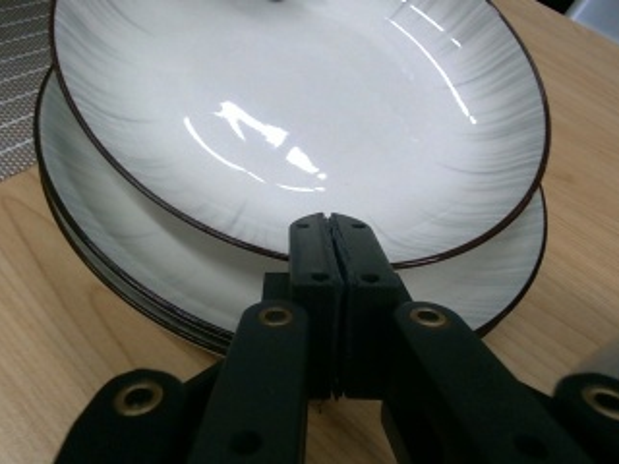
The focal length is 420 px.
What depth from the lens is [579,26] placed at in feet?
1.324

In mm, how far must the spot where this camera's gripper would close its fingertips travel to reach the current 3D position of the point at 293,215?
57

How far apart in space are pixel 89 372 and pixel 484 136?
0.577ft

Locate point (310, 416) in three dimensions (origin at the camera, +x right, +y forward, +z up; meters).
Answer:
(0.000, 0.128, -0.056)

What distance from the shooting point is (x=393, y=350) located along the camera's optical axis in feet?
0.242

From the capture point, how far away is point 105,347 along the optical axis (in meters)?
0.124

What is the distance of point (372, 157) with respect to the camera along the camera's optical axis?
0.628 feet

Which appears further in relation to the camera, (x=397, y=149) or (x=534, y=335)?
(x=397, y=149)

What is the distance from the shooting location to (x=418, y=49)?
0.208m

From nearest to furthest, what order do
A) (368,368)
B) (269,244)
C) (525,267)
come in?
(368,368)
(525,267)
(269,244)

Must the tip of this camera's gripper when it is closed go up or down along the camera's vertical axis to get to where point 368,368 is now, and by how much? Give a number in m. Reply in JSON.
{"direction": "down", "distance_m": 0.020}

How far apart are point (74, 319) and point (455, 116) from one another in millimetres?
176

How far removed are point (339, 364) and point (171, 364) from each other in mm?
67

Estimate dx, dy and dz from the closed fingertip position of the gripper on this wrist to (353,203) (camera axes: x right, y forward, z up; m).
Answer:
(0.016, 0.065, 0.018)

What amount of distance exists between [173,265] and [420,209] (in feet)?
0.345

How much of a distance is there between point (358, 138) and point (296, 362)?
0.149 metres

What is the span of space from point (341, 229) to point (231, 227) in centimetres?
5.9

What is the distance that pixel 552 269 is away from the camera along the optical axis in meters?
0.197

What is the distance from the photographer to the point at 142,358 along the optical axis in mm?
125

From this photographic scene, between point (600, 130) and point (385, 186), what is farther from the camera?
point (600, 130)

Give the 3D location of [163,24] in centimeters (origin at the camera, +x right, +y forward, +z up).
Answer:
(-6.0, 16.9, 8.6)

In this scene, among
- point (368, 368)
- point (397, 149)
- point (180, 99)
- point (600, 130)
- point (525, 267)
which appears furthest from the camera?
point (600, 130)

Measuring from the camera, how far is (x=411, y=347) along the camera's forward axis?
0.220 ft

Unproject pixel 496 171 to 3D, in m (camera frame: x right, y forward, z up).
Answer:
(0.075, 0.174, 0.025)

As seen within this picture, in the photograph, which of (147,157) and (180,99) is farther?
(180,99)

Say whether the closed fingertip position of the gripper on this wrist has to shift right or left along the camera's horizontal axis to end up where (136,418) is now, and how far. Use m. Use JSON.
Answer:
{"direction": "left", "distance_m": 0.024}

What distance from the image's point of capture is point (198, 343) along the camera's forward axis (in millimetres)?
98
